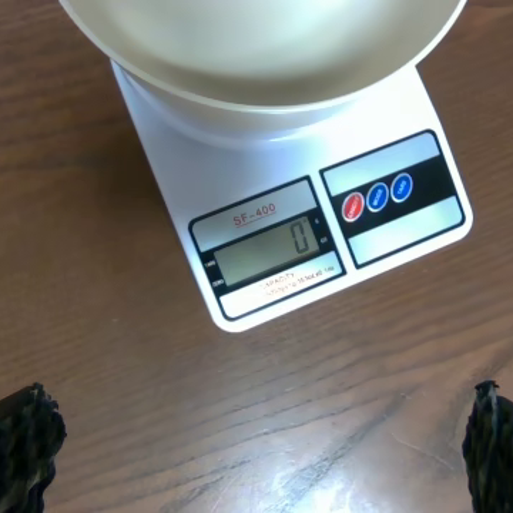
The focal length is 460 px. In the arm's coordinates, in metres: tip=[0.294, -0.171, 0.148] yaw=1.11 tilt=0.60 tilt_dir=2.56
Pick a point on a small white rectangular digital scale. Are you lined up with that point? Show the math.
Small white rectangular digital scale: at (309, 208)
Spot straight below the gripper: (239, 358)
Gap right in the image ≈ 0.034 m
Gap up in the image ≈ 0.078 m
Image right, in the arm's axes = (cos(yaw), sin(yaw)) = (cos(1.11), sin(1.11)) = (0.445, 0.896)
Image up, in the arm's axes = (-sin(yaw), cos(yaw)) = (-0.896, 0.445)
Move = gap right × image right + gap up × image up = 0.034 × (0.445, 0.896) + 0.078 × (-0.896, 0.445) = (-0.055, 0.065) m
Goal = tip + move = (0.294, -0.171) + (-0.055, 0.065) = (0.239, -0.106) m
Distance to move = √((-0.055)² + 0.065²) = 0.085 m
Lined up (within 0.02 m)? 0.085 ≥ 0.02, so no
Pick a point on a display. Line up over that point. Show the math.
Display: at (284, 244)
Spot straight below the gripper: (239, 358)
Gap right in the image ≈ 0.021 m
Gap up in the image ≈ 0.059 m
Image right, in the arm's axes = (cos(yaw), sin(yaw)) = (cos(1.11), sin(1.11)) = (0.445, 0.896)
Image up, in the arm's axes = (-sin(yaw), cos(yaw)) = (-0.896, 0.445)
Move = gap right × image right + gap up × image up = 0.021 × (0.445, 0.896) + 0.059 × (-0.896, 0.445) = (-0.044, 0.045) m
Goal = tip + move = (0.294, -0.171) + (-0.044, 0.045) = (0.250, -0.126) m
Distance to move = √((-0.044)² + 0.045²) = 0.063 m
Lined up already (within 0.02 m)? 0.063 ≥ 0.02, so no
